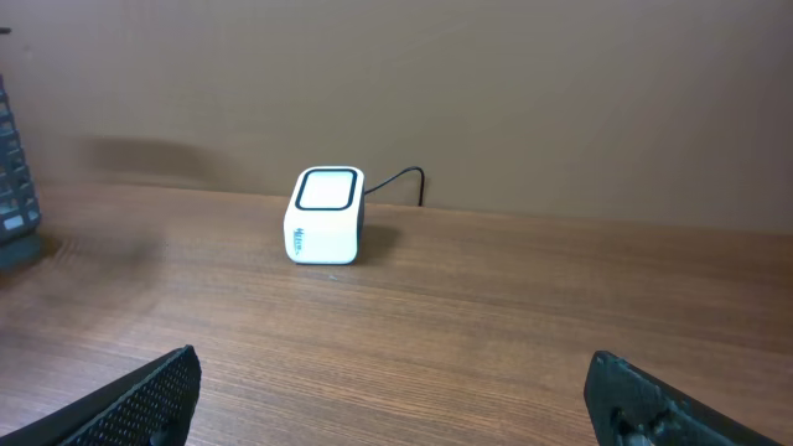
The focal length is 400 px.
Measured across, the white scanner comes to 9.4 cm.
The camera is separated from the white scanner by 47.6 cm.
